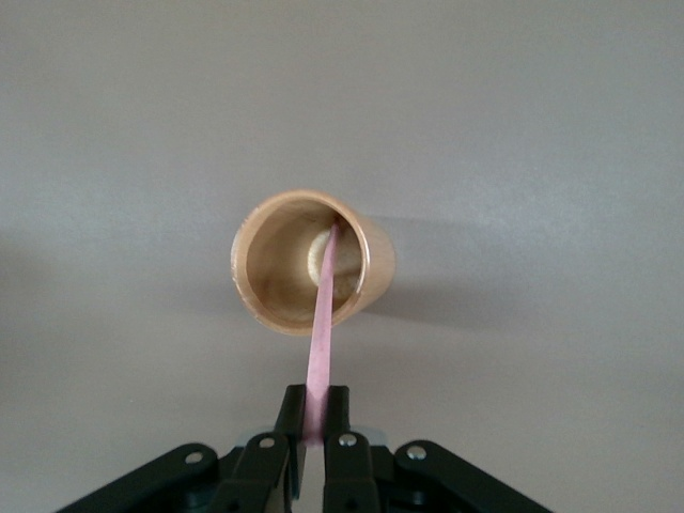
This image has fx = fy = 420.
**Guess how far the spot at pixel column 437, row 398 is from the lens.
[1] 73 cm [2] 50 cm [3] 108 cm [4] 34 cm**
[4] 34 cm

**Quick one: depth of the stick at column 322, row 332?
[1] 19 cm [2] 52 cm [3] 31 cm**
[1] 19 cm

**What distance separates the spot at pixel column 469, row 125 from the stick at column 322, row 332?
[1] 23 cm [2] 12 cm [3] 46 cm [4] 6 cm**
[1] 23 cm

